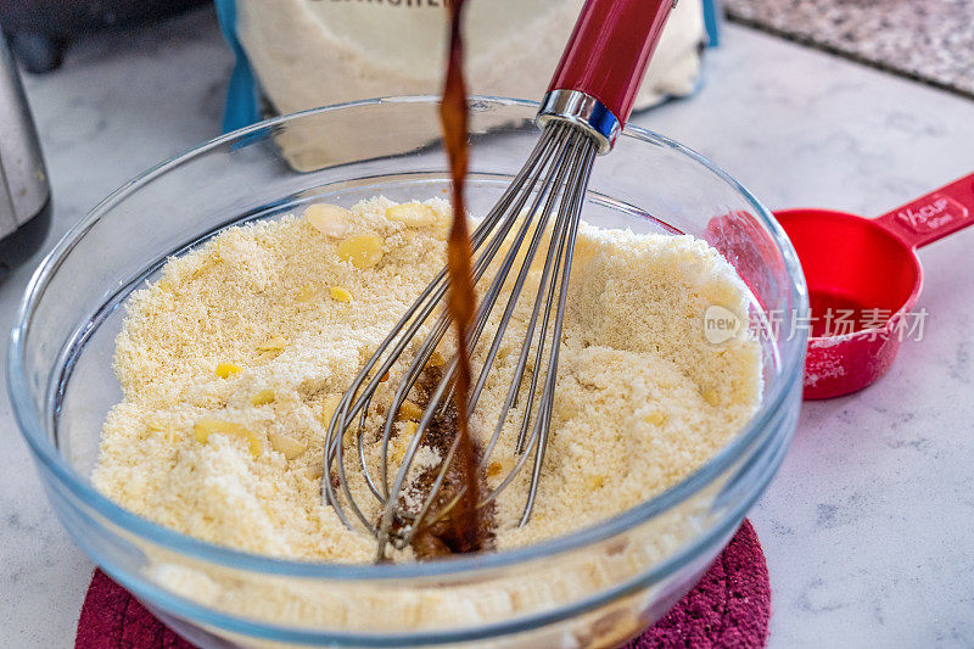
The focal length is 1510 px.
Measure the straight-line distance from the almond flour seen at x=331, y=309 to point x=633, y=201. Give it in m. 0.117 m
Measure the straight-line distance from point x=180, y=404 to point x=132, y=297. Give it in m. 0.053 m
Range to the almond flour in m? 0.525 m
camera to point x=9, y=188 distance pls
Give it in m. 0.590 m
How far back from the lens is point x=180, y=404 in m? 0.485 m
